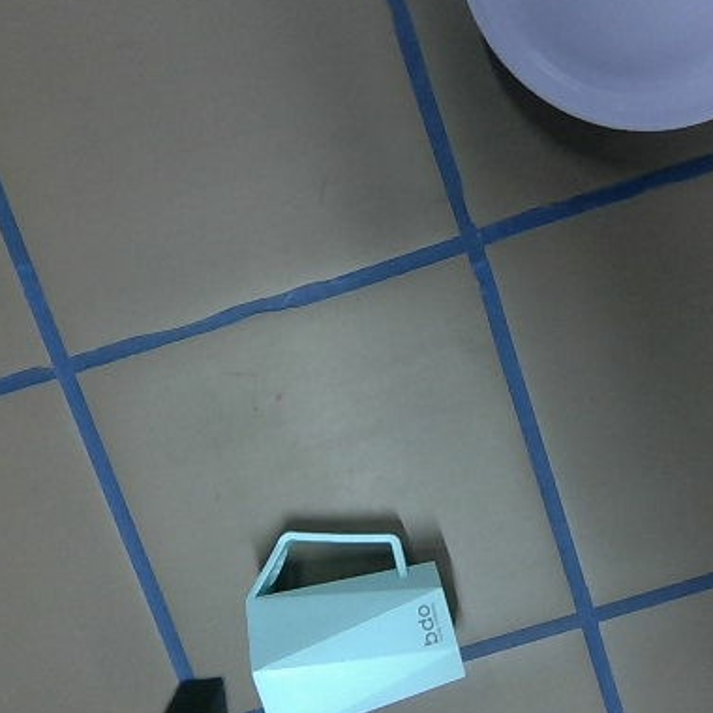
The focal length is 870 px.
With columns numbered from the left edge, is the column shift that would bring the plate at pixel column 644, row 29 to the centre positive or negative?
negative
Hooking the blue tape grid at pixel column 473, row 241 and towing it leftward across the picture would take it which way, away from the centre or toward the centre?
toward the centre
